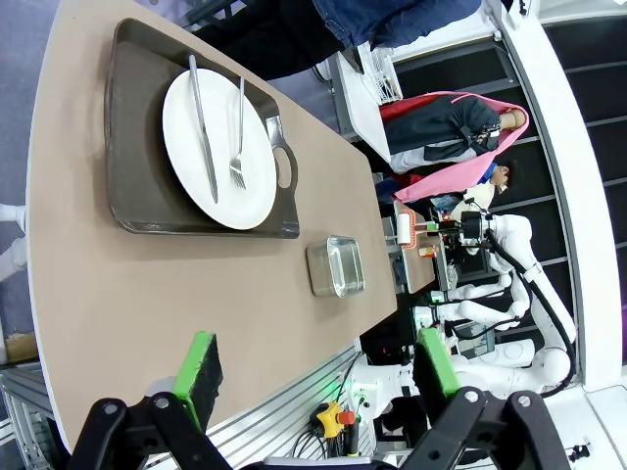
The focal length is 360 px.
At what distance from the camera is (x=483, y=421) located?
0.097m

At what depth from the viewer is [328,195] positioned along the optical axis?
0.885m

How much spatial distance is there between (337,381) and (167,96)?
3.059 ft

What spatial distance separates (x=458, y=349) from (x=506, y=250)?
2166 mm

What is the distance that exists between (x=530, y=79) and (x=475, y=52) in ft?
3.243

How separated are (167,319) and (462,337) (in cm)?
284.7

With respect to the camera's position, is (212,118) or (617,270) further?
(617,270)

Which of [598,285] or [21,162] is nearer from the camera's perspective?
[21,162]

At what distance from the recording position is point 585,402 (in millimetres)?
3173

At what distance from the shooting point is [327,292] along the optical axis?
2.273 ft

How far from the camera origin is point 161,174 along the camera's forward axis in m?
0.408

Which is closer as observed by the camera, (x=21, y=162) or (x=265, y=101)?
(x=265, y=101)

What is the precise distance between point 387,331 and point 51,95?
2.070m

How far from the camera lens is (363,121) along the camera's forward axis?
1.486 m

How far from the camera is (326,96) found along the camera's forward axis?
345.0 cm

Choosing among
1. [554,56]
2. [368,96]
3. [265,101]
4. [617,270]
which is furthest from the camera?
[554,56]

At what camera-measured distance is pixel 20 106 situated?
36.63 inches

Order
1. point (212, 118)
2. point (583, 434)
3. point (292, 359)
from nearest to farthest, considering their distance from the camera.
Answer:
point (212, 118), point (292, 359), point (583, 434)

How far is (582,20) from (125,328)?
6.175m

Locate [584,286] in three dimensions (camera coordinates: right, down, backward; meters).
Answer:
(3.486, 0.591, -3.605)

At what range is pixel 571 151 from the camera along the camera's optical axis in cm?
365.1

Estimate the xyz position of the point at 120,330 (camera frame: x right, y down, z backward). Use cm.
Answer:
(-19.6, 9.2, -32.0)

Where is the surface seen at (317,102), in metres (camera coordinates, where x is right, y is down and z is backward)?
(0.049, -1.308, -3.205)
